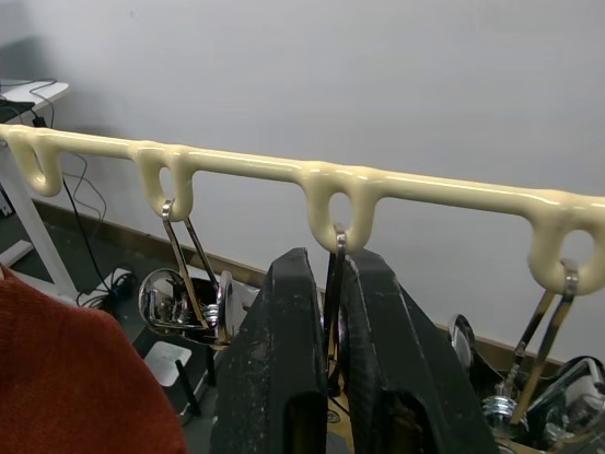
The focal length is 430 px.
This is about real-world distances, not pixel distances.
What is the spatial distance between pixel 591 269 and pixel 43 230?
1174 mm

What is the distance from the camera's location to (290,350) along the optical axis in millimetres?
65

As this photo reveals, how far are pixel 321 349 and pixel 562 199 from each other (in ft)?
0.190

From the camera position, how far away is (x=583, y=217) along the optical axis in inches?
3.34

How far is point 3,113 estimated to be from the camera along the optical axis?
2.882 ft

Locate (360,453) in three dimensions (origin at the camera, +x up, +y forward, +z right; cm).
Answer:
(-3.7, 7.1, 0.9)

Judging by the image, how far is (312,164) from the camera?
0.095 metres

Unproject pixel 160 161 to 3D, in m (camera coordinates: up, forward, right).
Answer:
(0.017, 0.106, -0.036)

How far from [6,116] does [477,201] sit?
105.6cm

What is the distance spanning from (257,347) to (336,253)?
0.033m

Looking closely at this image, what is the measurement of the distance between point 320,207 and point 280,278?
0.86 inches

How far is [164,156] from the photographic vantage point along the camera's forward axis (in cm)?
10.5

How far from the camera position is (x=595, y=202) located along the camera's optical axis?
0.281 ft

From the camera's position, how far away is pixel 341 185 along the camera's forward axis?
92 mm

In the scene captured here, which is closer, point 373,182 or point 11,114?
point 373,182

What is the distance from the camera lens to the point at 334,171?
0.302 feet

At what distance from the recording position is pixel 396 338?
6.8 cm

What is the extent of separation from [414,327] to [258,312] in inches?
1.02

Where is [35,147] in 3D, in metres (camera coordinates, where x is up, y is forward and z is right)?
(0.022, 0.111, -0.072)
